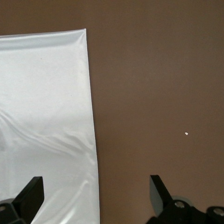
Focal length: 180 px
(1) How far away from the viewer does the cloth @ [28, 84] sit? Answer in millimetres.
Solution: Roughly 573 mm.
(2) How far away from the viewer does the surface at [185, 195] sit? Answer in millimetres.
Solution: Roughly 618 mm.
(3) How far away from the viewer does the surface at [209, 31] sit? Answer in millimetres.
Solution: Roughly 560 mm.
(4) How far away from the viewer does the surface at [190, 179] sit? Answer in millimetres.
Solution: Roughly 612 mm.
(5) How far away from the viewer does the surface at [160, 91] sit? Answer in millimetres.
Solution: Roughly 579 mm.
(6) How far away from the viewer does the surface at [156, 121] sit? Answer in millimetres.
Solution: Roughly 590 mm.
